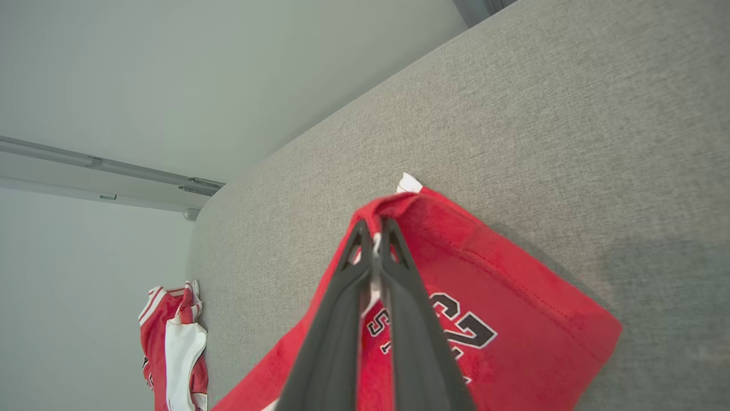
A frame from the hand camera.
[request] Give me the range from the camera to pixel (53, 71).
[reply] 51.7 centimetres
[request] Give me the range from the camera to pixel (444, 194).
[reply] 21.1 centimetres
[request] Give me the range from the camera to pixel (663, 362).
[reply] 12.3 centimetres
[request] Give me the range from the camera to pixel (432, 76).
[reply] 25.2 centimetres
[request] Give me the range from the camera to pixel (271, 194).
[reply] 36.5 centimetres
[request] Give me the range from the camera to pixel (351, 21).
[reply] 47.7 centimetres
